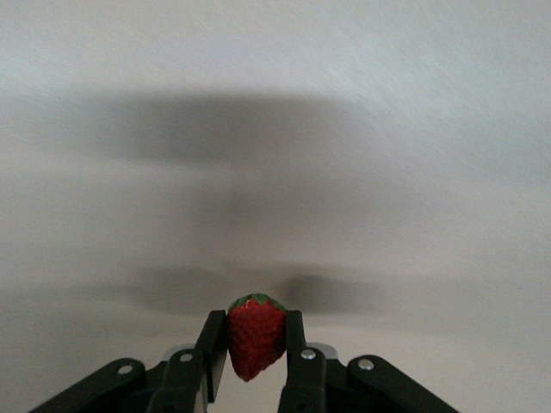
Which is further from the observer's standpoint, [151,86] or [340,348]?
[340,348]

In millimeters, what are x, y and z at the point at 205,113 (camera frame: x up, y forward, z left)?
(46, 161, 35)

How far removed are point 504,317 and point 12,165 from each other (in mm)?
279

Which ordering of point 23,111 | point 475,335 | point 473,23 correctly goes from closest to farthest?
point 473,23 < point 23,111 < point 475,335

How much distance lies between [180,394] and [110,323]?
13.5cm

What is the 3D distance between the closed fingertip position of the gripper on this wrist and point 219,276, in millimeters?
38

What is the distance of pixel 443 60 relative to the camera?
0.148m

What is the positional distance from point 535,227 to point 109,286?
0.763ft

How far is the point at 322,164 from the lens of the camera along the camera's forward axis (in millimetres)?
165

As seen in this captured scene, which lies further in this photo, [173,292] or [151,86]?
[173,292]

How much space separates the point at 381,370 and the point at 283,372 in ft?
0.373

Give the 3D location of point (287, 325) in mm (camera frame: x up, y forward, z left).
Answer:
(-51, 143, -4)

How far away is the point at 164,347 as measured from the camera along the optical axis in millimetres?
203

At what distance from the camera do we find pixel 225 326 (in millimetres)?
151

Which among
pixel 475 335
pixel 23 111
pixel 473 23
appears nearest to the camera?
pixel 473 23

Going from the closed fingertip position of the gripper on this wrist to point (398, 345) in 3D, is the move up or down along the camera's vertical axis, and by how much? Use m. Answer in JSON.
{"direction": "down", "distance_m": 0.020}

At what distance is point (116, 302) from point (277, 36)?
17.0 cm

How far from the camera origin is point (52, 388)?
218 mm

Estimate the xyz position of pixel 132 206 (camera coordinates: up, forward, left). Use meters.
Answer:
(0.001, 0.178, 0.078)

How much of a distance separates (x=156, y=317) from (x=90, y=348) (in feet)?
0.169

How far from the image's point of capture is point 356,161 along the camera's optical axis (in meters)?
0.163

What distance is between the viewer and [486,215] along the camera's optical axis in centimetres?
16.7

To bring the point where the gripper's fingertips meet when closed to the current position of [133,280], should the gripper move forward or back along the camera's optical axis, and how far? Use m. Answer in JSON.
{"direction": "forward", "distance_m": 0.027}

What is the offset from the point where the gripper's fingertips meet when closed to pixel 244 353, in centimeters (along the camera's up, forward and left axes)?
(-0.3, -2.2, 0.4)

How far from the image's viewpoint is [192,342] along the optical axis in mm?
201

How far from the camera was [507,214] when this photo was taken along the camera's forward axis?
0.544 feet
